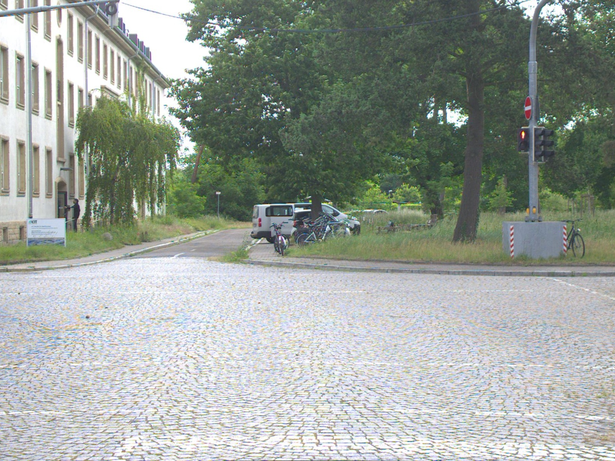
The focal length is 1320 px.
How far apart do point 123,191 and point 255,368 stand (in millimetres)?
52458

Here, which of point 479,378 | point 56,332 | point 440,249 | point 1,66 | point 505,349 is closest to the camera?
point 479,378

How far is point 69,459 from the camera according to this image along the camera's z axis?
26.0 ft

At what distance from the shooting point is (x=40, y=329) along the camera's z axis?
1663 cm

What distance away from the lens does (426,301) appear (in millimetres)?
21062

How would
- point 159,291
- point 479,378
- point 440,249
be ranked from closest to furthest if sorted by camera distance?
point 479,378 → point 159,291 → point 440,249

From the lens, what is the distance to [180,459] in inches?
310

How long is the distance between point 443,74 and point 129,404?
27025 millimetres

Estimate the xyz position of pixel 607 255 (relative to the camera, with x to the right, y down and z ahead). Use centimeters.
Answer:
(757, 62, 3326)

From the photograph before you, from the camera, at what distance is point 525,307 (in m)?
20.2

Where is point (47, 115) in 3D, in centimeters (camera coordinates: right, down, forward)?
(-1100, -485, 5565)

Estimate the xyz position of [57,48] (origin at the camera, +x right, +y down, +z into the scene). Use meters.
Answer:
(-11.03, -7.95, 57.96)

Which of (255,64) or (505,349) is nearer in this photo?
(505,349)

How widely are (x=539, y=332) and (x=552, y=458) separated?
26.6 feet

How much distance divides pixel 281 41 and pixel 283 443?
146ft

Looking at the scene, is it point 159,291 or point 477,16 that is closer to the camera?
point 159,291

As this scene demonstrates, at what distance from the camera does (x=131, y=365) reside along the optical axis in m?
12.5

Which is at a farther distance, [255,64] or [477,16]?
[255,64]

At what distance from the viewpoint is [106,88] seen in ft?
236

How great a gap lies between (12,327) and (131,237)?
1590 inches

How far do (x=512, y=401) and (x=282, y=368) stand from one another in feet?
8.45

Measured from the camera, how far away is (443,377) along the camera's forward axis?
11.8 meters

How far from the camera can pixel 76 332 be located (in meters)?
16.1
